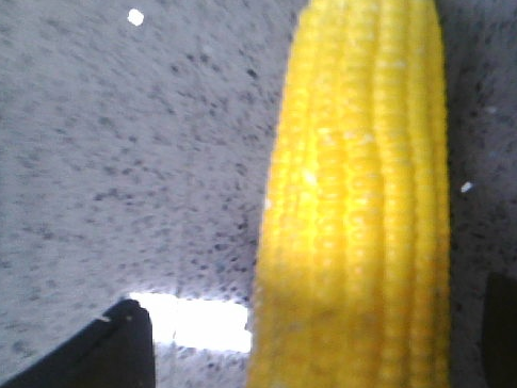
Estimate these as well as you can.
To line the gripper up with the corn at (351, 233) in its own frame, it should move 1 centimetre to the right and 2 centimetres up.
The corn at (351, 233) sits 2 centimetres from the gripper's fingertips.
